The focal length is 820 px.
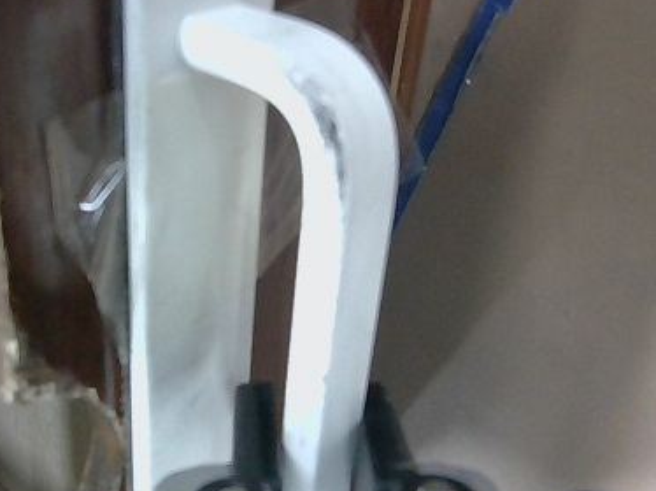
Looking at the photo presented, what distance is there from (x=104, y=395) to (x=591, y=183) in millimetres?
176

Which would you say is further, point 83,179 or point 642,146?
point 642,146

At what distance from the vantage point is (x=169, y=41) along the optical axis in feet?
0.37

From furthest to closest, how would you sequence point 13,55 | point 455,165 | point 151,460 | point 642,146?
1. point 455,165
2. point 642,146
3. point 151,460
4. point 13,55

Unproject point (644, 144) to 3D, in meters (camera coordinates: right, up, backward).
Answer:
(0.092, 0.030, -0.248)

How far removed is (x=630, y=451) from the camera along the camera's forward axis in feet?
0.94

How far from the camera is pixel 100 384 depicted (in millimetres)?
139

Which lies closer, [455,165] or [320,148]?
[320,148]

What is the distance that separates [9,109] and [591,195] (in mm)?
201

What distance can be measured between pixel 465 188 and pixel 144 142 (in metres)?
0.19

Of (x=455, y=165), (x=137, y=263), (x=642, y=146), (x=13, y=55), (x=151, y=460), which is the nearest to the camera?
(x=13, y=55)

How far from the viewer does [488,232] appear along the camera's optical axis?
290 mm

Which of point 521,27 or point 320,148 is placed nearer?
point 320,148

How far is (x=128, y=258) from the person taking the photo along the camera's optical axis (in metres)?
0.13

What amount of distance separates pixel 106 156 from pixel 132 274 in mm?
20

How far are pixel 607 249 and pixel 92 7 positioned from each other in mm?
200

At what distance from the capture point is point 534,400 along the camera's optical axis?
0.30 meters

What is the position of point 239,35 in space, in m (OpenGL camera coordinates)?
(-0.012, 0.028, -0.108)

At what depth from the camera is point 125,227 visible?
0.12m

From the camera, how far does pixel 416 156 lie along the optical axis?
29.4cm

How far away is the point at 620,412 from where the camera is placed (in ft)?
0.93

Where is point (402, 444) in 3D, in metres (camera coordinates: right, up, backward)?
(0.011, -0.031, -0.131)
